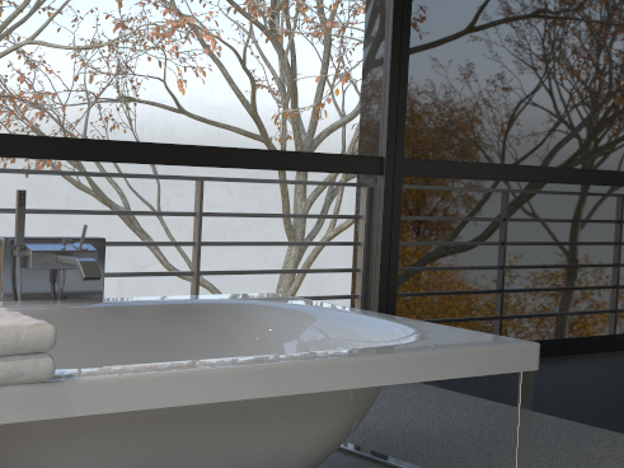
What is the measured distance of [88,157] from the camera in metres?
4.56

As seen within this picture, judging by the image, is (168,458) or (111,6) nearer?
(168,458)

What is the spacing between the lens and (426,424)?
4.57 meters

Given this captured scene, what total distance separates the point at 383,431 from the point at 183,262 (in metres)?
2.47

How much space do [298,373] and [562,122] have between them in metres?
2.41

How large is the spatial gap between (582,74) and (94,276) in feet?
7.46

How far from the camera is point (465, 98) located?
17.3 feet

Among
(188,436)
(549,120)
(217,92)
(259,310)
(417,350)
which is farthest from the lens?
(217,92)

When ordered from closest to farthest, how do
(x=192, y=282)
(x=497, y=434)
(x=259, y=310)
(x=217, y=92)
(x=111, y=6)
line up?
1. (x=259, y=310)
2. (x=497, y=434)
3. (x=111, y=6)
4. (x=217, y=92)
5. (x=192, y=282)

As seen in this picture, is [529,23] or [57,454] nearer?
[57,454]

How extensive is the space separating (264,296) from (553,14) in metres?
1.78

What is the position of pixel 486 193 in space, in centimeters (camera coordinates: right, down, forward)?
(78, -18, 517)

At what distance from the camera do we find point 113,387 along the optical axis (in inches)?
99.1

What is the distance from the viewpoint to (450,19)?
5.34 metres

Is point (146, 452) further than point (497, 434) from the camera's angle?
No

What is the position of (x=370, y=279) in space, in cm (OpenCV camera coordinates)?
(50, 39, 973)

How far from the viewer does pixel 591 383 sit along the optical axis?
473 centimetres

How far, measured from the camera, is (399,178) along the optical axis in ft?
18.4

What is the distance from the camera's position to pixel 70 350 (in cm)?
367

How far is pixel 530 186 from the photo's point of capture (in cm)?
498

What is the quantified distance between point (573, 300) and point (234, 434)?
2183mm

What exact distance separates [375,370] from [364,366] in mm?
44

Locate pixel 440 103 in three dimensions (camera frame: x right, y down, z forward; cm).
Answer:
(60, -62, 539)
